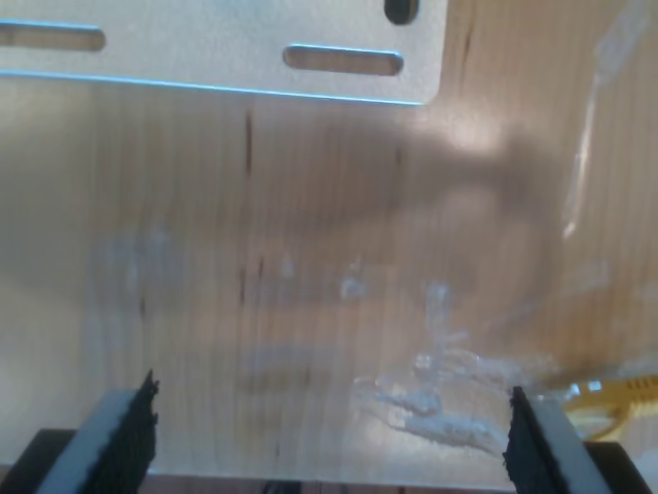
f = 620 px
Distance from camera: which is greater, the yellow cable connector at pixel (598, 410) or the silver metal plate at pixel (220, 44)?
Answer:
The yellow cable connector
